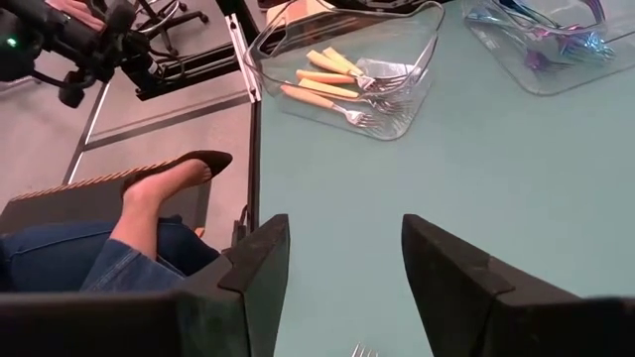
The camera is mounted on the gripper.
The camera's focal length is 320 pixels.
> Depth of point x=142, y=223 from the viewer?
Approximately 56.1 cm
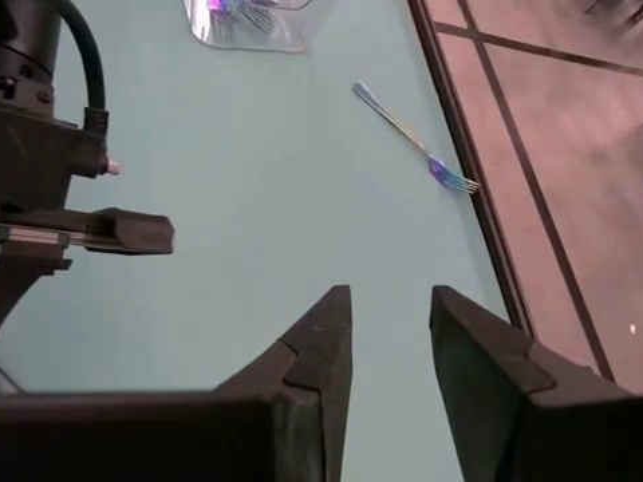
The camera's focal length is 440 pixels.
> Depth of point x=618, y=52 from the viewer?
Approximately 272.5 cm
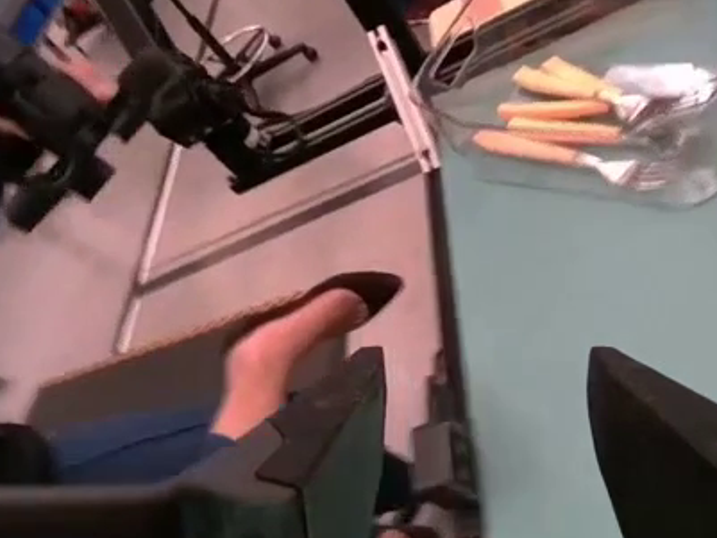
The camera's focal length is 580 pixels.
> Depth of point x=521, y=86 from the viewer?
Approximately 58.0 cm
